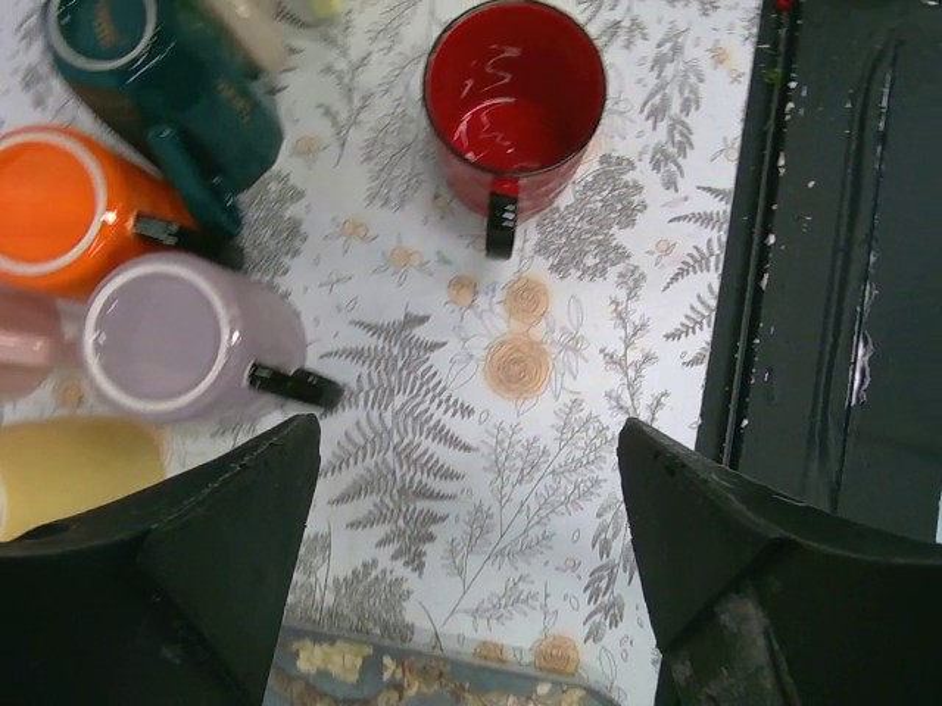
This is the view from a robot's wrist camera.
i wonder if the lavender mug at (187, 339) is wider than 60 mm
yes
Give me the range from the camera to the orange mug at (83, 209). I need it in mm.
The camera is 272 mm from the orange mug at (83, 209).
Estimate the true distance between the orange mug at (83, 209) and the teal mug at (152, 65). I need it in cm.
About 7.7 cm, straight-line.
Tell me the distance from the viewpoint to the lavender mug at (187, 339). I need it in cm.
The lavender mug at (187, 339) sits about 26.7 cm away.
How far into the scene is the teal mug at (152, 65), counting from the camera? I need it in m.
Looks like 0.252 m.
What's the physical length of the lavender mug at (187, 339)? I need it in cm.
Best guess, 11.1 cm.
